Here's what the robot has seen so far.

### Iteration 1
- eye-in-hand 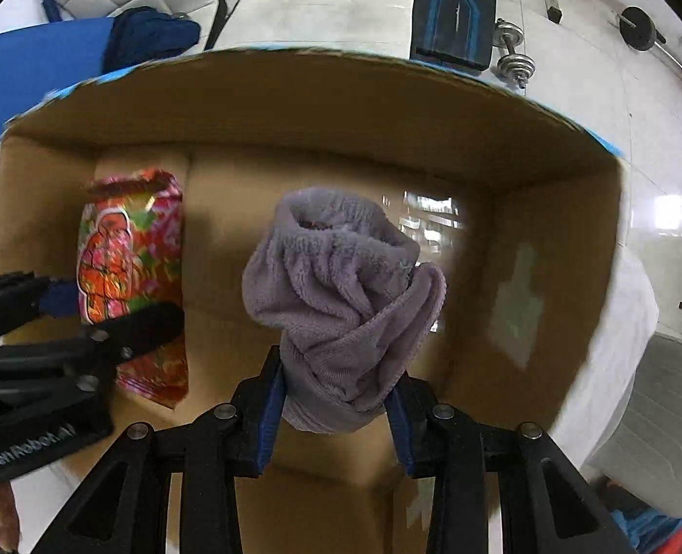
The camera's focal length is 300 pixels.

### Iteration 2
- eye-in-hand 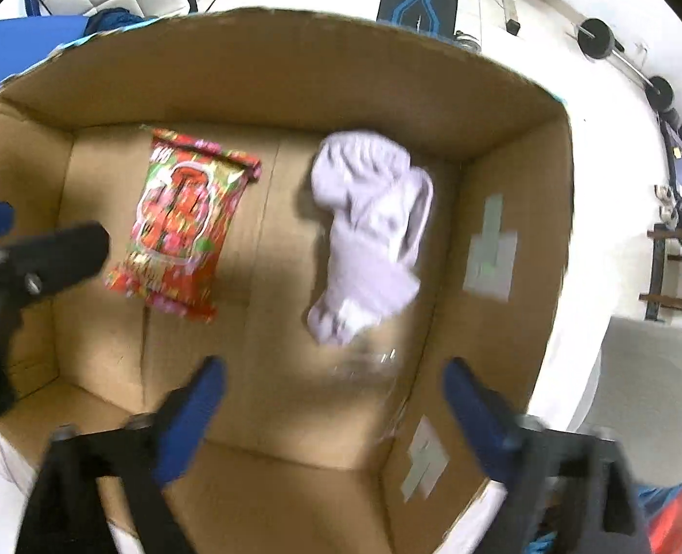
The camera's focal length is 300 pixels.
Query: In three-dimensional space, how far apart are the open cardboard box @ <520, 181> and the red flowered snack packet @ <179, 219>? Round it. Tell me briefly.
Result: 18 cm or so.
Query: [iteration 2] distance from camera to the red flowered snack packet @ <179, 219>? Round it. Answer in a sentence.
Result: That's 16 cm.
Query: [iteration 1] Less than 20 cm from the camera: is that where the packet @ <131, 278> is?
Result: Yep
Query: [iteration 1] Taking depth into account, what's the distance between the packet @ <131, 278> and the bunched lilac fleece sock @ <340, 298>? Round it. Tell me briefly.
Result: About 11 cm.
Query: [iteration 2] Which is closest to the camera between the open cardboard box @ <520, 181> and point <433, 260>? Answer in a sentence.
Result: It's the open cardboard box @ <520, 181>.
